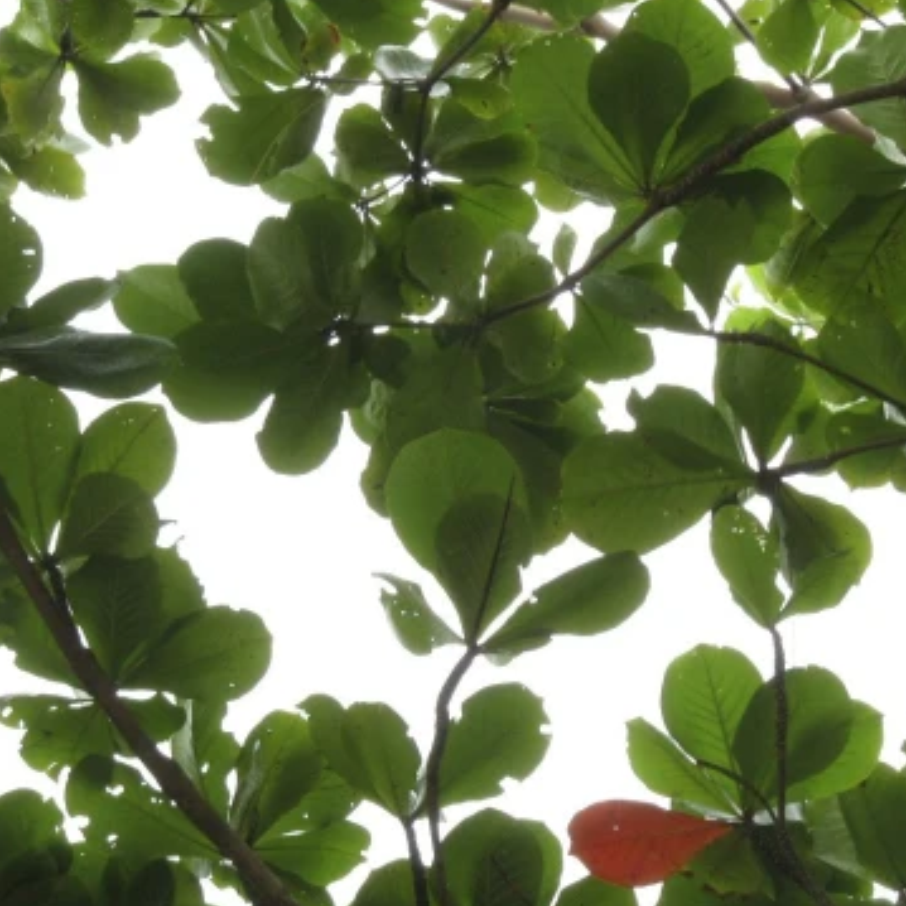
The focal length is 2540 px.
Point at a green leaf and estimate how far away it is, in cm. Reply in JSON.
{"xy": [463, 518], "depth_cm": 261.7}
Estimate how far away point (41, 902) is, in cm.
283.7
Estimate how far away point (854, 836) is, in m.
2.957
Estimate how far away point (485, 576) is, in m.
2.617
